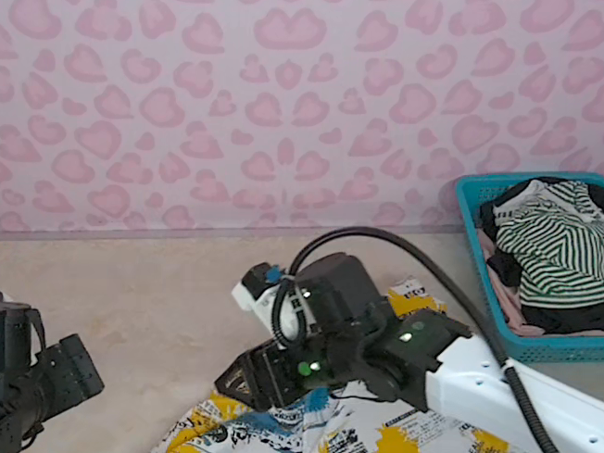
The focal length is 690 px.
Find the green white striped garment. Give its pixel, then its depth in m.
(561, 245), 1.001 m
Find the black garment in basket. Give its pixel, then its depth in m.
(598, 316), 0.979 m
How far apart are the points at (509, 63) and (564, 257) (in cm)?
29.7
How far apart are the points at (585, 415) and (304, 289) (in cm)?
26.5
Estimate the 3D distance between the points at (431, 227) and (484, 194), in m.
0.123
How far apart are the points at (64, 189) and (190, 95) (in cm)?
29.2
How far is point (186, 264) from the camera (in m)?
1.204
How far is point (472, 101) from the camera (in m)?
1.073
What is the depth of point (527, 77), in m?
1.040
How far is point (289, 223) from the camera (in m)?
1.259
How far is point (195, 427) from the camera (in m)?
0.941
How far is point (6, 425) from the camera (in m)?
0.536
